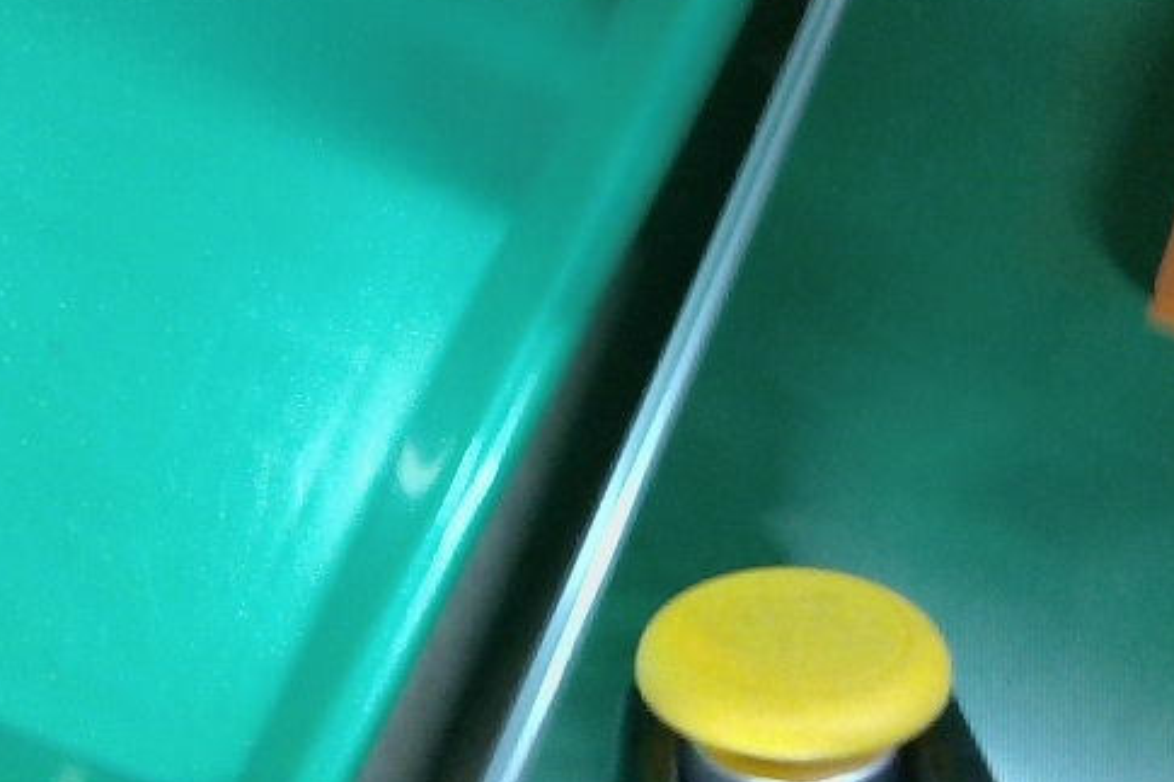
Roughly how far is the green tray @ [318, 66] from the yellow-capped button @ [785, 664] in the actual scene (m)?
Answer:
0.151
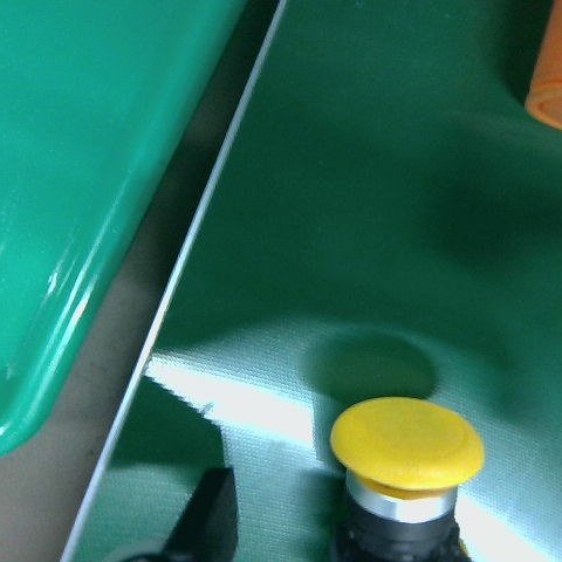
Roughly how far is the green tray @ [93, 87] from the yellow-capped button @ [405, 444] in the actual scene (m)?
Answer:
0.151
